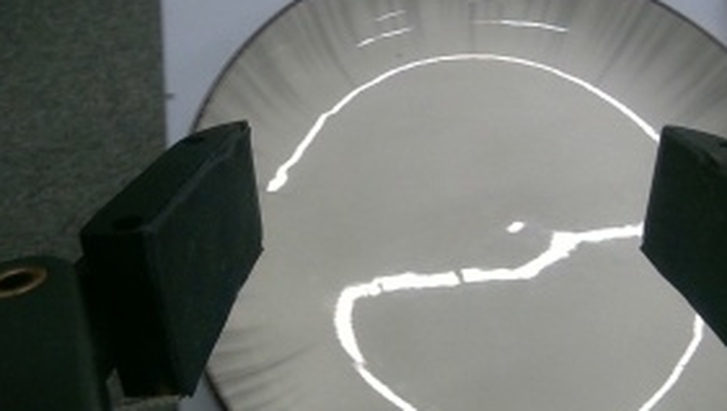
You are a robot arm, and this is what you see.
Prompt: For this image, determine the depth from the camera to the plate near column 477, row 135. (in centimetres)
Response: It's about 18.5 centimetres away.

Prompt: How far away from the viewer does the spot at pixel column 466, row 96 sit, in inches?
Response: Approximately 7.5 inches.

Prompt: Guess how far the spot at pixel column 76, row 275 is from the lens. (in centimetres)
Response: 7.2 centimetres from the camera.

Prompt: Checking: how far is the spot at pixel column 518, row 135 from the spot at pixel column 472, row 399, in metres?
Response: approx 0.086 metres

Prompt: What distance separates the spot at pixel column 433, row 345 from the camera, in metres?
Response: Close to 0.156 metres.

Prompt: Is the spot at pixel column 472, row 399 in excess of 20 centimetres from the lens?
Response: Nope.

